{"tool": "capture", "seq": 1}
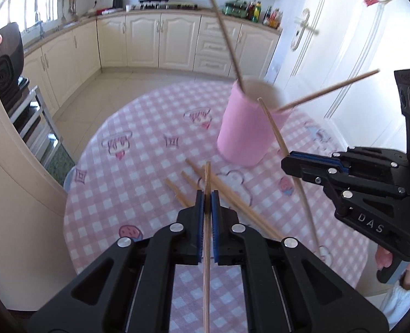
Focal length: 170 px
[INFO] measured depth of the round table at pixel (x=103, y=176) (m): 0.205
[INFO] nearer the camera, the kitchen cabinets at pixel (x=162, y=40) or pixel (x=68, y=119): pixel (x=68, y=119)
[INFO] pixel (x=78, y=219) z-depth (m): 0.164
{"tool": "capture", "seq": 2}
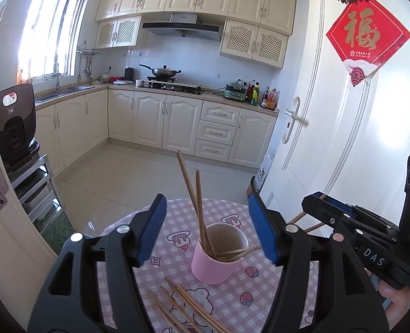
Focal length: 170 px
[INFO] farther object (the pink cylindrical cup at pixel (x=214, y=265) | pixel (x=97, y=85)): pixel (x=97, y=85)
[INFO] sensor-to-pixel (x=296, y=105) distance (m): 0.685
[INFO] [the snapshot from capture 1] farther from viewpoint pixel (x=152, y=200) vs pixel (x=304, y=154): pixel (x=152, y=200)
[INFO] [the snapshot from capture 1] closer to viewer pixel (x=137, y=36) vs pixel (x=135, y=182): pixel (x=135, y=182)
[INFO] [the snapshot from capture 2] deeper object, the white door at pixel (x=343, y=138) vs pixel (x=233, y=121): pixel (x=233, y=121)
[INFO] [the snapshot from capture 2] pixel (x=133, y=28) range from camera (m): 1.446
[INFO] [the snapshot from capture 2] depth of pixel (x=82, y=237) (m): 0.066
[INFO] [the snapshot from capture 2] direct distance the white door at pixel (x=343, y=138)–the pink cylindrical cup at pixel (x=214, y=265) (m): 0.531
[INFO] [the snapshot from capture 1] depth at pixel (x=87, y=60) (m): 1.238
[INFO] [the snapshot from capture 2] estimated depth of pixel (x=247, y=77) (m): 1.917
